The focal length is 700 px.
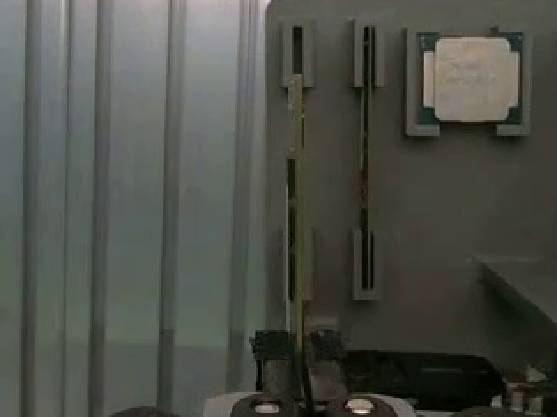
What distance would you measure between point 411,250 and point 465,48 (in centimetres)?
10.9

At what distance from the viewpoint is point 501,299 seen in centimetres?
38.2

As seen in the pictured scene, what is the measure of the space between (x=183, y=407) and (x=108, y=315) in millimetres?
67

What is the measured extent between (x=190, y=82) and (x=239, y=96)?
0.028m

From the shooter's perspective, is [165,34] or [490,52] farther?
[165,34]

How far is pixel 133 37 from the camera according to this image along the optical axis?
37.2cm

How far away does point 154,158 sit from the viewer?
0.382 metres

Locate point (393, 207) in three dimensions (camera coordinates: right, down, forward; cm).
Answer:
(6.1, -0.1, 37.3)

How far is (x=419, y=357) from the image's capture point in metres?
0.357

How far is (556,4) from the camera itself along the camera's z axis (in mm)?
358

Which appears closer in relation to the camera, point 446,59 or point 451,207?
point 446,59

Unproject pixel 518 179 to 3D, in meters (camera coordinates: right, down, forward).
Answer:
(0.127, -0.016, 0.371)

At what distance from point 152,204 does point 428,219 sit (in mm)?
150

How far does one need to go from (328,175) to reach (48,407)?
0.679 feet

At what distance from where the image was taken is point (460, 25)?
14.02 inches

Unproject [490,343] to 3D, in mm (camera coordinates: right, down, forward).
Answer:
(114, 72, 385)

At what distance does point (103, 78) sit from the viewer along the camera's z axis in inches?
14.80

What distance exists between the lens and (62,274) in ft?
1.288

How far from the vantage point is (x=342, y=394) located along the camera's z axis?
12.0 centimetres

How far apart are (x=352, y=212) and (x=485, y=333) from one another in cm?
9.7

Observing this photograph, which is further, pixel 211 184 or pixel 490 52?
pixel 211 184
